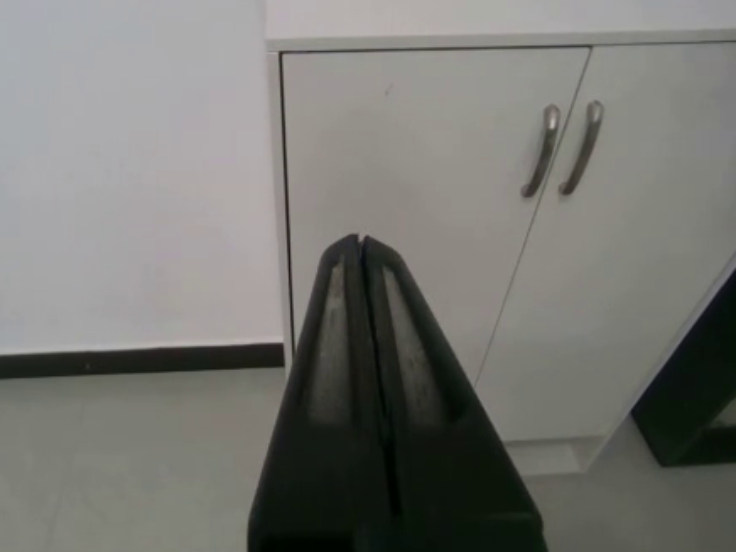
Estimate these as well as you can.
### So how far away from us is pixel (x=595, y=551) in this picture (cm)? Number only.
97.1

### distance from the handles at (x=544, y=151) to pixel (x=375, y=167) (cm)? Number only.
15.6

### Please report the distance between the lens and the handles at (x=544, y=151). Use cm. Number only.
52.4

### Calculate the distance from pixel (x=174, y=125) to pixel (x=595, y=551). Use cm. Number only.
97.2

### Pixel (x=183, y=343) to pixel (x=598, y=120), how far (cm)? Number only.
86.3

### Between pixel (x=615, y=4) and pixel (x=525, y=382), how far is it (cm)? Number only.
51.0

